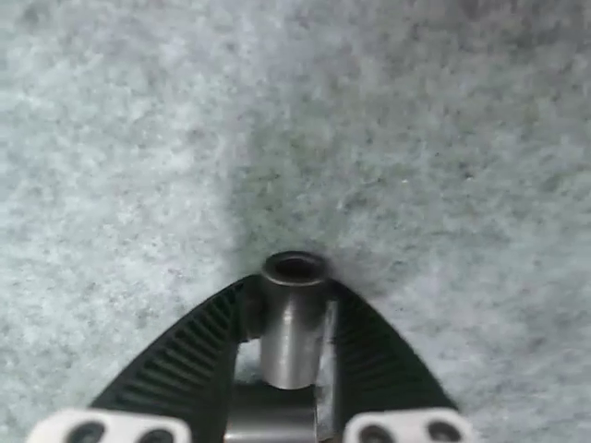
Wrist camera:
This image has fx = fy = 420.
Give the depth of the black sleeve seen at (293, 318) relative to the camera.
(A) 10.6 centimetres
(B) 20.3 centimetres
A
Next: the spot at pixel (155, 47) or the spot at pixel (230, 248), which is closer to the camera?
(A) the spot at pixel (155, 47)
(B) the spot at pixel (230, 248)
A
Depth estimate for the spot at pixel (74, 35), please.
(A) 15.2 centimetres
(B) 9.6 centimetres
B
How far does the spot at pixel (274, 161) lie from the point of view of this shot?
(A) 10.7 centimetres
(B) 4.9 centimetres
A
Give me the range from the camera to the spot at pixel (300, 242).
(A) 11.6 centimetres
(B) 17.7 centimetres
A
